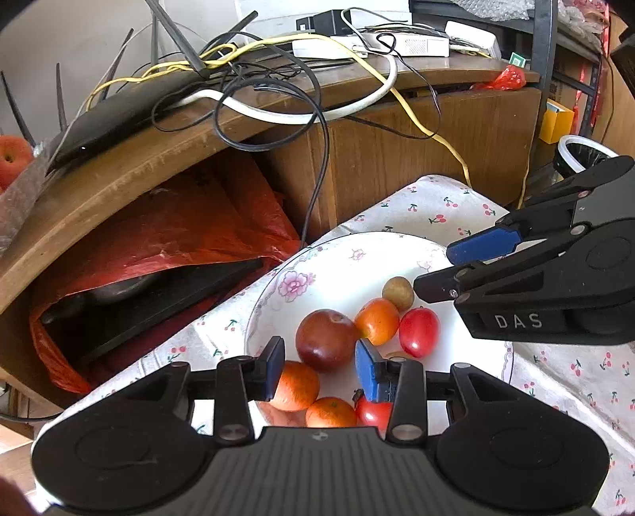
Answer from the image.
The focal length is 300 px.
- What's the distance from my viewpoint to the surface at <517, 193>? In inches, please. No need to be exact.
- 18 in, roughly.
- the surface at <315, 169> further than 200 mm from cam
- yes
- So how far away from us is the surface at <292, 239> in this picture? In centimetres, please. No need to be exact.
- The camera is 37 cm from the surface at <292, 239>.
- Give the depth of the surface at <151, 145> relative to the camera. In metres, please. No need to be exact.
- It's roughly 0.18 m from the lens.
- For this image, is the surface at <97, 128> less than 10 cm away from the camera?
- no
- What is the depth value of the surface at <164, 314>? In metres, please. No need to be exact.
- Close to 0.30 m.
